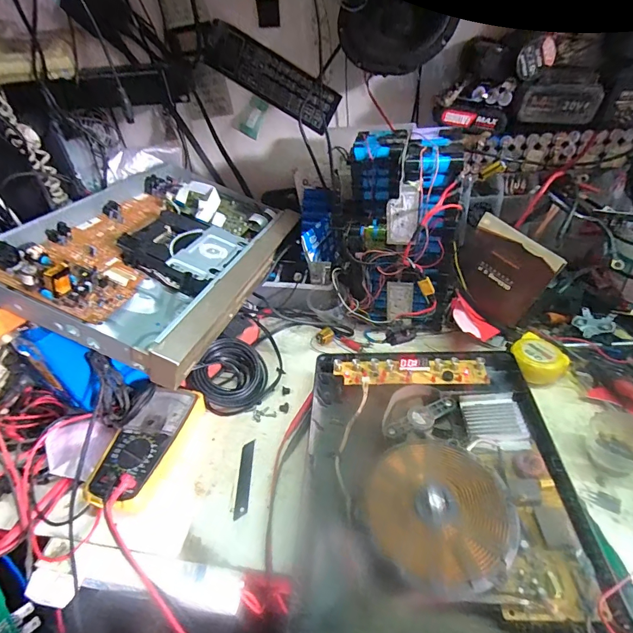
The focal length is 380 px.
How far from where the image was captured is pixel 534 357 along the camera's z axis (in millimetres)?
517

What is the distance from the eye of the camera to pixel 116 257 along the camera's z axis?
53.4 centimetres

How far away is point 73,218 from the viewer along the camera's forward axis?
54.1 centimetres

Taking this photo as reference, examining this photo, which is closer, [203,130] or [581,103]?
[581,103]

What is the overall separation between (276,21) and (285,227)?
0.312 metres

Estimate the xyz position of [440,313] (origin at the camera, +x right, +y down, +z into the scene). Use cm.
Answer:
(20.2, -0.5, 62.2)

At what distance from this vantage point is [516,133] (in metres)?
0.577

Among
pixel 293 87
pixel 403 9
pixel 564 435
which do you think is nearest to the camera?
pixel 564 435

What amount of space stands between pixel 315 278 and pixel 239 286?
172 millimetres

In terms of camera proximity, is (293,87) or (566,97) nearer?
(566,97)

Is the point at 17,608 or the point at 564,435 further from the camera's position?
the point at 17,608

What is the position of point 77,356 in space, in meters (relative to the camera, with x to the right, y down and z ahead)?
(-0.317, 0.054, 0.508)

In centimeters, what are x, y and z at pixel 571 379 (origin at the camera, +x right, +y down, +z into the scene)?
(34.5, 8.5, 51.7)

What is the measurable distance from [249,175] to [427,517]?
2.147ft

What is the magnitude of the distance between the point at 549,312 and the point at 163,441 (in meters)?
0.593

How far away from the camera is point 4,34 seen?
54.2 centimetres

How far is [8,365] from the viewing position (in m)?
0.570

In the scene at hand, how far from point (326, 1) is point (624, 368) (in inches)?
25.77

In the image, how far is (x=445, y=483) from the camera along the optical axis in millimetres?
385

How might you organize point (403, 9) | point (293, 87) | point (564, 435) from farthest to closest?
1. point (293, 87)
2. point (403, 9)
3. point (564, 435)

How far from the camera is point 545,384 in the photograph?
52.1 cm

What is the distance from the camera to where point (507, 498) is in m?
0.370

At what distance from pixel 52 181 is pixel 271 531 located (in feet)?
2.026
